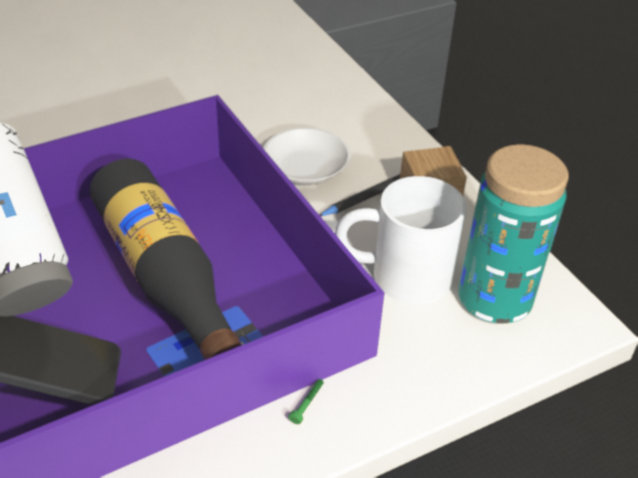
[request] Not the pixel distance, the real one: how far is the bowl seen at (308, 154) from the bolt seen at (298, 413), in inches? Just the number.
[reply] 13
[request] Quick one: depth of the bolt seen at (298, 413), in inches? Just the number.
[reply] 25
[request] How far off is the bowl seen at (308, 154) from whoever took this picture, in inches? Just the number.
[reply] 34
[request] how far away is the point at (591, 85) from the mug seen at (408, 249)
In inches, please. Just the number.
[reply] 78
[request] Could you figure out which of the mug seen at (408, 249) and the point at (491, 63) is farther away?
[reply] point at (491, 63)
[request] How much distance separates the camera from the point at (591, 85), in inches? Just the number.
[reply] 97
[request] how far the bottle seen at (161, 252) from the point at (590, 55)
In inches, please. Just the number.
[reply] 87
[request] The point at (27, 212) is how far from the point at (481, 122), in inches? Just the number.
[reply] 73
